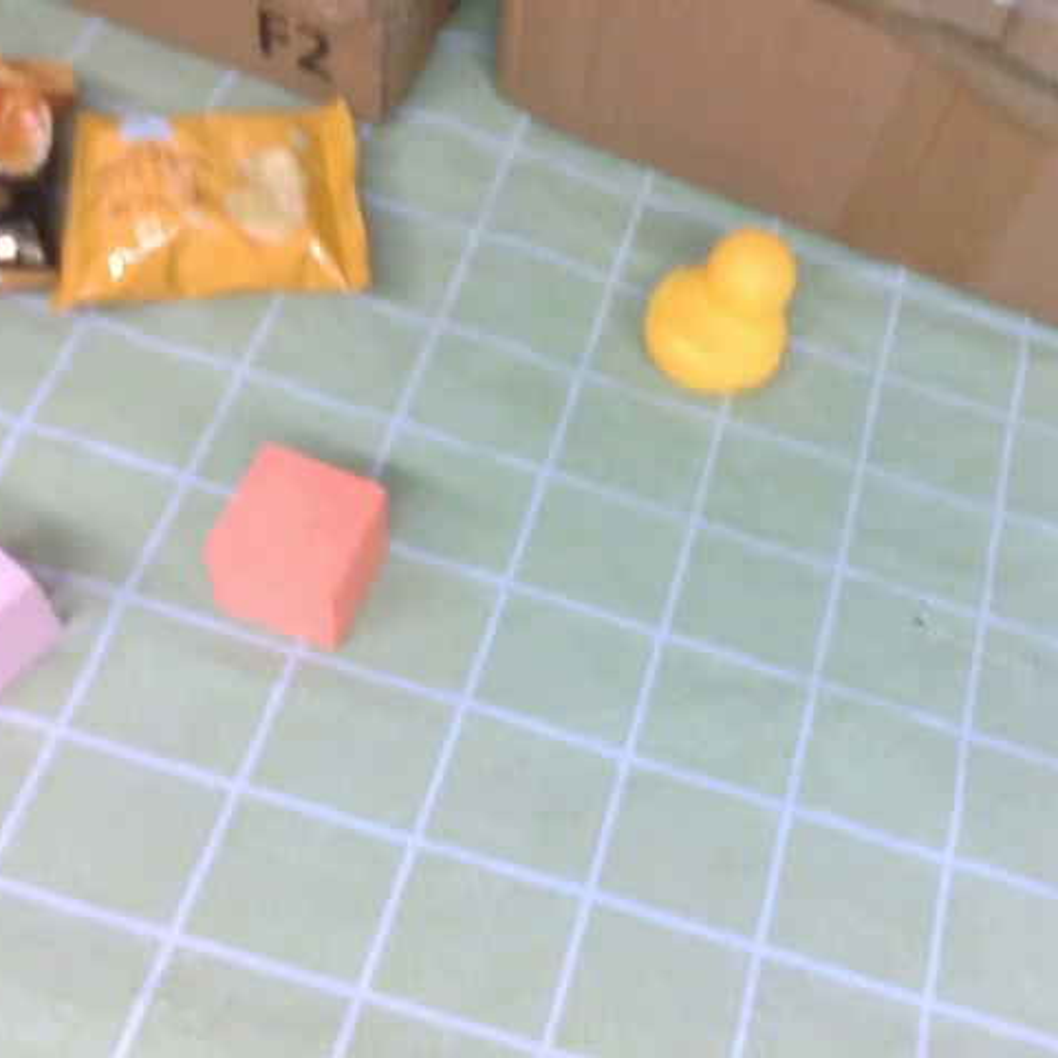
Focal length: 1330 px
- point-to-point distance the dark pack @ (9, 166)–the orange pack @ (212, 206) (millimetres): 62
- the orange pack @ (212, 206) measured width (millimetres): 58
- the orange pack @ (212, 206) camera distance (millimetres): 400
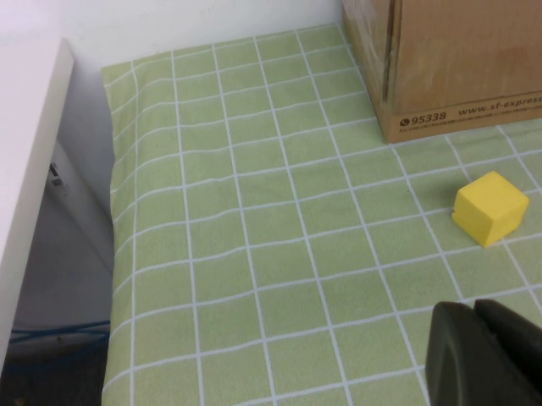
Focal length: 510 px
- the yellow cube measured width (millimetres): 51
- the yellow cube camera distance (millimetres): 375
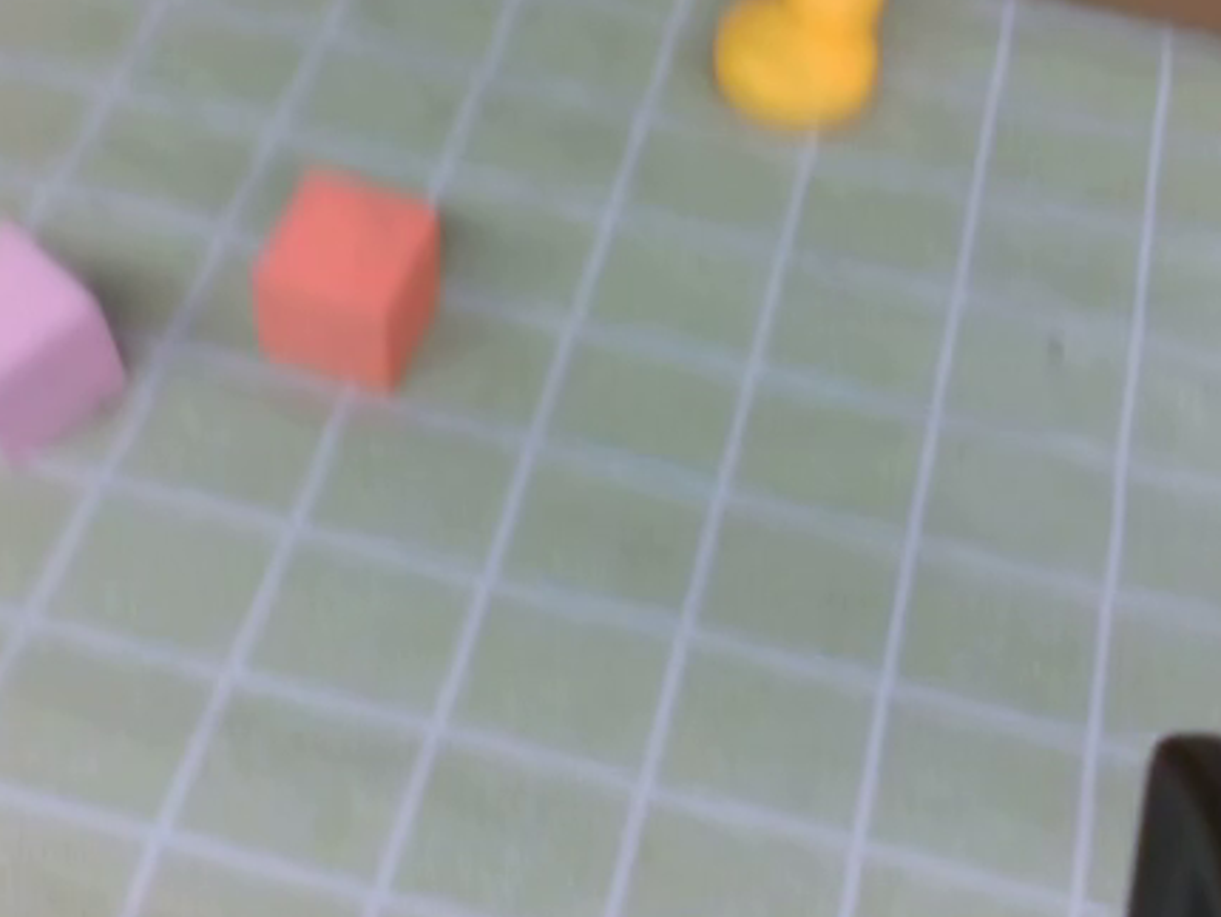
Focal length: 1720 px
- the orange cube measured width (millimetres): 46
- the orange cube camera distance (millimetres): 407
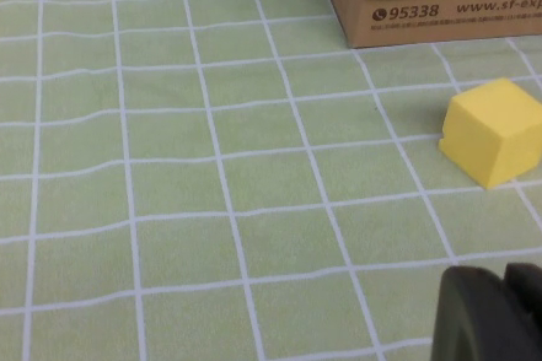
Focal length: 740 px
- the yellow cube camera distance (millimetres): 358
